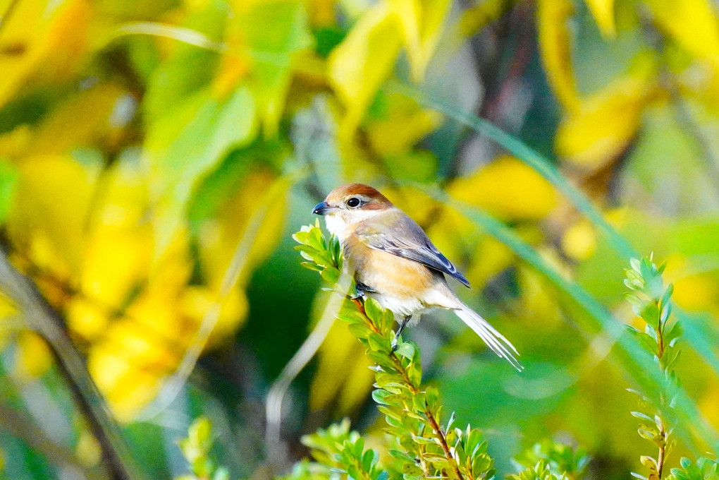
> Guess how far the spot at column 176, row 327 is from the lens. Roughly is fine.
37 inches
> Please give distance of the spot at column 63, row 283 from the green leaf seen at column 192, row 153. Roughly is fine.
10 inches
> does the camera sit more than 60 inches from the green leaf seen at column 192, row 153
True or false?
false
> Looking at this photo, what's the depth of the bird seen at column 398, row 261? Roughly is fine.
27 inches
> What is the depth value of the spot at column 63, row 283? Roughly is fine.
36 inches
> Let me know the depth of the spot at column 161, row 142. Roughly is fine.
30 inches
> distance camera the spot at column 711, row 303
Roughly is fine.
32 inches
